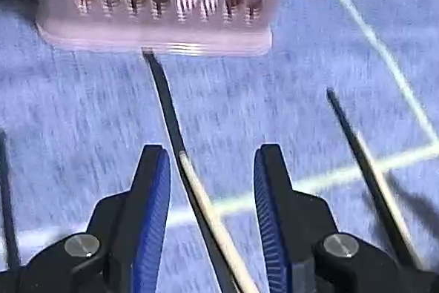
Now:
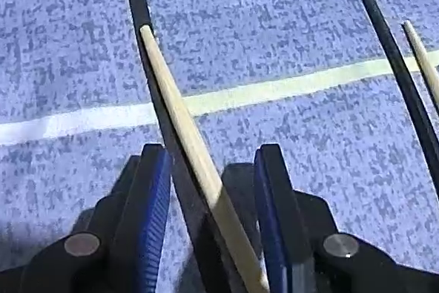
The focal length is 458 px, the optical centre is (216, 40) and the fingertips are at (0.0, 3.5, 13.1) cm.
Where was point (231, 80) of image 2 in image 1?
[242, 191]
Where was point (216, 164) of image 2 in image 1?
[237, 249]
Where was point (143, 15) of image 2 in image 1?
[180, 146]
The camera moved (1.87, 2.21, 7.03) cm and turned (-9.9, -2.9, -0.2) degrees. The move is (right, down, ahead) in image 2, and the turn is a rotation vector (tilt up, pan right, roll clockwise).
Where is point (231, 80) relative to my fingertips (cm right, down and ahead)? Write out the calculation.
In image 1: (242, 191)
Lens distortion: small
Corrected for the turn = (242, 191) rotated by (9.9, 2.9, 0.2) degrees = (264, 108)
Parallax in x = 264 - 231 = 33 px
Pixels from centre = 264 - 216 = 48 px
Depth = (focal length * move right - pixels from centre * move ahead) / parallax = (458 * 1.87 - 48 * 7.03) / 33 = (856.46 - 337.44) / 33 = 519.02 / 33 = 15.7 cm
Right of the camera = (x - centre x) * depth / focal length = (231 - 216) * 15.7 / 458 = 0.5 cm
Down from the camera = (y - centre y) * depth / focal length = (80 - 40) * 15.7 / 458 = 1.4 cm
From the fingertips = (right, down, depth) - fingertips = (0.5, 1.4, 15.7) - (0.0, 3.5, 13.1) = (0.5, -2.1, 2.6) cm
Is that point where the fingertips would close? no
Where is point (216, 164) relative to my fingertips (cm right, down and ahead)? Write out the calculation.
In image 1: (237, 249)
Lens distortion: significant, but it mostly cancels in the depth
Corrected for the turn = (237, 249) rotated by (9.9, 2.9, 0.2) degrees = (258, 160)
Parallax in x = 258 - 216 = 42 px
Pixels from centre = 258 - 216 = 42 px
Depth = (focal length * move right - pixels from centre * move ahead) / parallax = (458 * 1.87 - 42 * 7.03) / 42 = (856.46 - 295.26) / 42 = 561.2 / 42 = 13.4 cm
Right of the camera = (x - centre x) * depth / focal length = (216 - 216) * 13.4 / 458 = 0.0 cm
Down from the camera = (y - centre y) * depth / focal length = (164 - 40) * 13.4 / 458 = 3.6 cm
From the fingertips = (right, down, depth) - fingertips = (0.0, 3.6, 13.4) - (0.0, 3.5, 13.1) = (0.0, 0.1, 0.3) cm
Is that point where the fingertips would close? yes
